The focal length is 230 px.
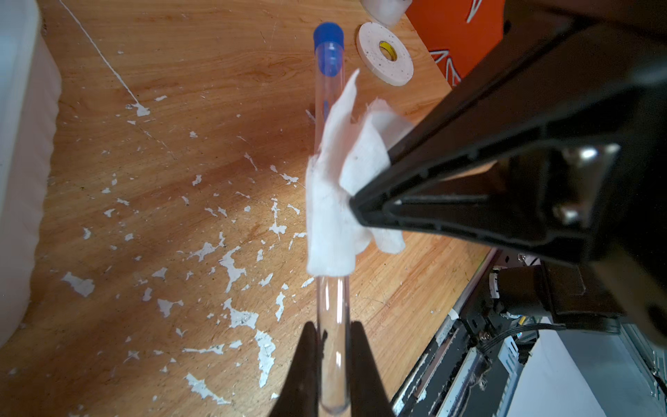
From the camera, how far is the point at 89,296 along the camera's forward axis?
6.28 inches

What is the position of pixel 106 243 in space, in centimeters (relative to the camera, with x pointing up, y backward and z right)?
(-2.9, -17.2, -17.1)

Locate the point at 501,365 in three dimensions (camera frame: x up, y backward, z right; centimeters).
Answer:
(-20.9, -31.7, 22.3)

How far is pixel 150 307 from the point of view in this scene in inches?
6.79

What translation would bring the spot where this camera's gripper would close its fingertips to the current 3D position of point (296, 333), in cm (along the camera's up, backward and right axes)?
(-6.2, -11.8, -3.7)

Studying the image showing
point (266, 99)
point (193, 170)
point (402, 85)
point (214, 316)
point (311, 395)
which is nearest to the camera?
point (311, 395)

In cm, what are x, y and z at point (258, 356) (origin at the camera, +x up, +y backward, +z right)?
(-12.0, -19.4, -6.5)

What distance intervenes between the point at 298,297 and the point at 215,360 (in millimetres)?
77

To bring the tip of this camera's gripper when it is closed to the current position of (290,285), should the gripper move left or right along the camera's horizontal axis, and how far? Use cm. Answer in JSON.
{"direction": "left", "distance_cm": 4.5}

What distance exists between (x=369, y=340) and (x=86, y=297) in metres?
0.233

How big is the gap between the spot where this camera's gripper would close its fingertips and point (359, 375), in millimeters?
28

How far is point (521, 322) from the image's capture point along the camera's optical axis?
1.166 feet

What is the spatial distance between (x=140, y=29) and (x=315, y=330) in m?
0.318

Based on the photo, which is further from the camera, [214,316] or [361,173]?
[214,316]

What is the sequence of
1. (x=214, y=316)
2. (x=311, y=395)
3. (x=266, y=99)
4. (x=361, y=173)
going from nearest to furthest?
(x=311, y=395) < (x=361, y=173) < (x=214, y=316) < (x=266, y=99)

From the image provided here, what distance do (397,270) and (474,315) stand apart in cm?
13.3

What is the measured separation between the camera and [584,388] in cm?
39.1

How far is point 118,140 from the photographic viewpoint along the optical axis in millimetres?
196

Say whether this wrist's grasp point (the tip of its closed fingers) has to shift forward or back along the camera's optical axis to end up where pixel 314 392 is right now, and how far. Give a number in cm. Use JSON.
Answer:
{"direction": "back", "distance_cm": 2.9}

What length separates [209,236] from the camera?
205 mm

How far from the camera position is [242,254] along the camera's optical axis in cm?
21.3

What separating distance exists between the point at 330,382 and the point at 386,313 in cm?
20.1

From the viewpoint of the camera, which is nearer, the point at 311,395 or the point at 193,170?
the point at 311,395

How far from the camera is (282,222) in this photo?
0.789 feet

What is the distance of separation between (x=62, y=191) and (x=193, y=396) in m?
0.169

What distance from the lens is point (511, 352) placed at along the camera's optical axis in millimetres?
335

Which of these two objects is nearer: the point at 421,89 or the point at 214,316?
the point at 214,316
